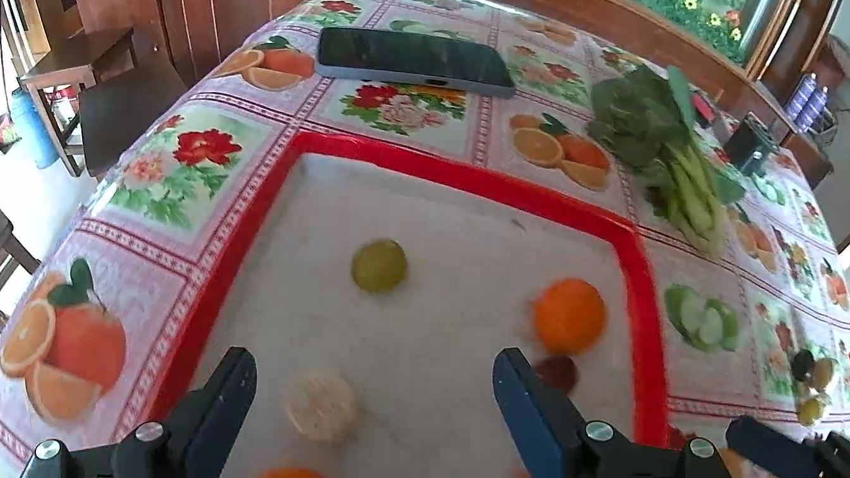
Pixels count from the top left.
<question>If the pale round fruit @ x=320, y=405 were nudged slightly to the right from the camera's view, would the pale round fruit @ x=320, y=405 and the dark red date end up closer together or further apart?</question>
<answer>closer together</answer>
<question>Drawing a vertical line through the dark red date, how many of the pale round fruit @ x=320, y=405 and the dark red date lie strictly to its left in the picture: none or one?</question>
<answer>one</answer>
